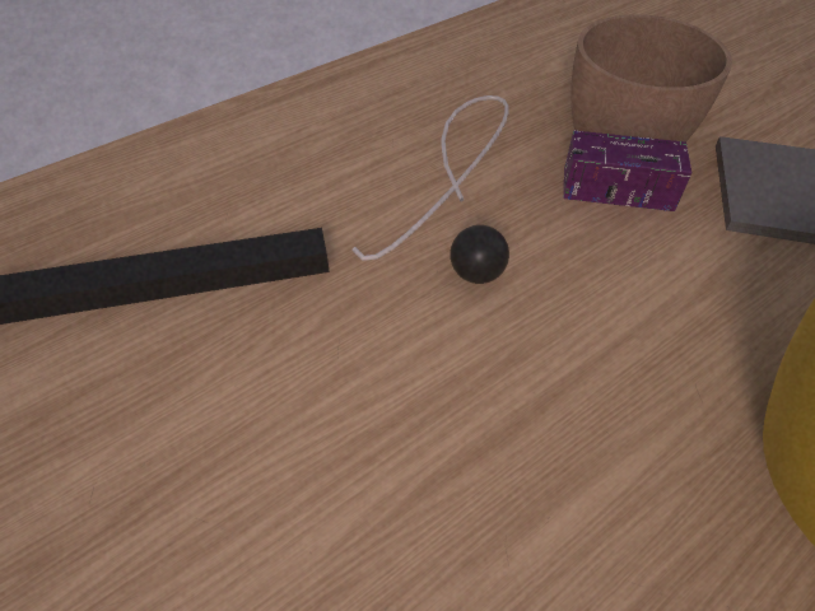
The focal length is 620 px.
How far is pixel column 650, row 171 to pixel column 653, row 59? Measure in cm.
16 centimeters
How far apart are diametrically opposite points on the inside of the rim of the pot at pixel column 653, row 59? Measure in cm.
11 centimeters
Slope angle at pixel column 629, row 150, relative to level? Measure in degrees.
0°
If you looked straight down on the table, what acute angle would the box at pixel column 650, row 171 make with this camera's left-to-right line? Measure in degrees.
10°
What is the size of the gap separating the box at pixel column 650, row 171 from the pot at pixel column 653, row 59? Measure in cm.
1 centimeter
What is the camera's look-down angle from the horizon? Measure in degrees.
50°
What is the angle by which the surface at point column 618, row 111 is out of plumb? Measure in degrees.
5°
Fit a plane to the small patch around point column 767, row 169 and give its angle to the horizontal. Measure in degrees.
0°
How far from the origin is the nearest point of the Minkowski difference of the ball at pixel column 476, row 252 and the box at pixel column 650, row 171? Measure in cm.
9 centimeters
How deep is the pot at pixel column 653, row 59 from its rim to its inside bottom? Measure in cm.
7 centimeters
